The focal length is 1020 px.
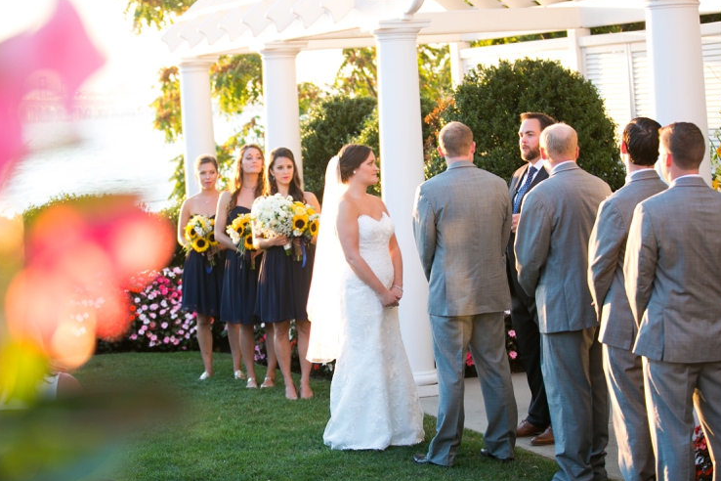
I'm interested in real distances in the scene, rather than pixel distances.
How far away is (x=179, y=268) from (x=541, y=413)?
626 cm

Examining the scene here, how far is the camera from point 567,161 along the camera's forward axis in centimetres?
612

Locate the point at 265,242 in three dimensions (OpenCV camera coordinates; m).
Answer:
(-0.85, 0.02, 9.07)

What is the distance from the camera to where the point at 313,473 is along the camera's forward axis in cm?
679

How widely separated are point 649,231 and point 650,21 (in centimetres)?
241

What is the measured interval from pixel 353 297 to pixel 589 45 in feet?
18.0

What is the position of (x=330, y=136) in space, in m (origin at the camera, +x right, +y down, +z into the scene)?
(-0.49, -1.72, 16.87)

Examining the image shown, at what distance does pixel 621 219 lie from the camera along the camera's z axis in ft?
17.5

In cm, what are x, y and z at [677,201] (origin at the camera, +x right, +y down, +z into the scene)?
(150, -18, 487)

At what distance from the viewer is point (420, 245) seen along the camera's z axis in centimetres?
680

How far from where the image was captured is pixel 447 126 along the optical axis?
6657 millimetres

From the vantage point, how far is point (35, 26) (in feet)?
1.64

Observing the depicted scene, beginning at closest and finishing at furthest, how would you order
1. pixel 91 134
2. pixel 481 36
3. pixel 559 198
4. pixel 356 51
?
pixel 91 134 → pixel 559 198 → pixel 481 36 → pixel 356 51

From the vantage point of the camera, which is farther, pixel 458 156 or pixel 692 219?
pixel 458 156

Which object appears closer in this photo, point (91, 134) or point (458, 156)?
point (91, 134)

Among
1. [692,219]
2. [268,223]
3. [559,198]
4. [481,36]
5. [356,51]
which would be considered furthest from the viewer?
[356,51]

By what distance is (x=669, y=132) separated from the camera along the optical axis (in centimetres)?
499

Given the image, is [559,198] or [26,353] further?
[559,198]

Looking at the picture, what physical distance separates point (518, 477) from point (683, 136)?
2594 millimetres

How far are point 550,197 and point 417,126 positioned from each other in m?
3.02

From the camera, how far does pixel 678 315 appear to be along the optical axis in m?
4.89

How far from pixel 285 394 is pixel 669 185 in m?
4.95

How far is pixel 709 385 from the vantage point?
4.99 meters
